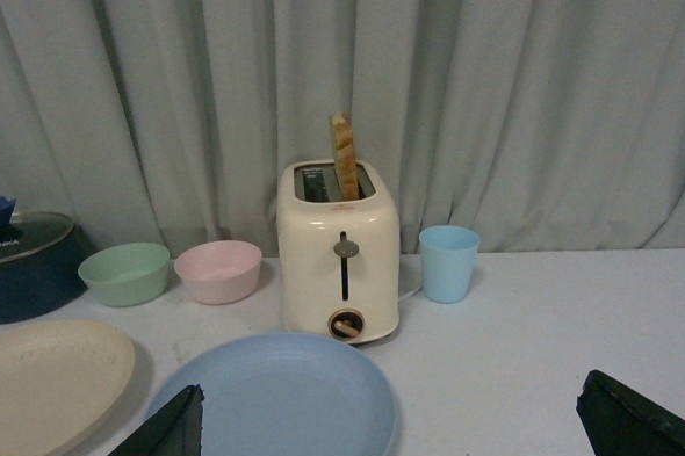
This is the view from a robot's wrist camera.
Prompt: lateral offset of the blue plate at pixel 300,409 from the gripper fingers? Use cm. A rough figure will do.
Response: 4 left

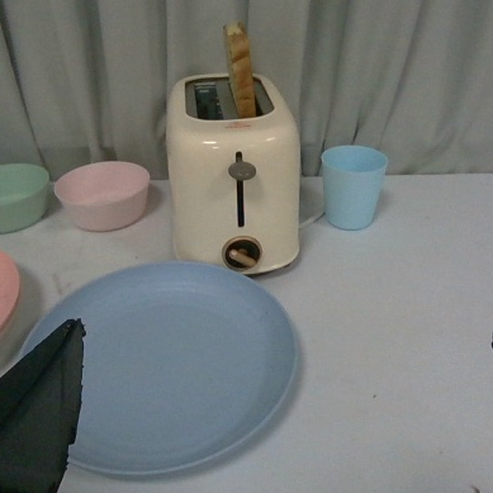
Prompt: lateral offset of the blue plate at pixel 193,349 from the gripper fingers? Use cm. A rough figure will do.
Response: 4 left

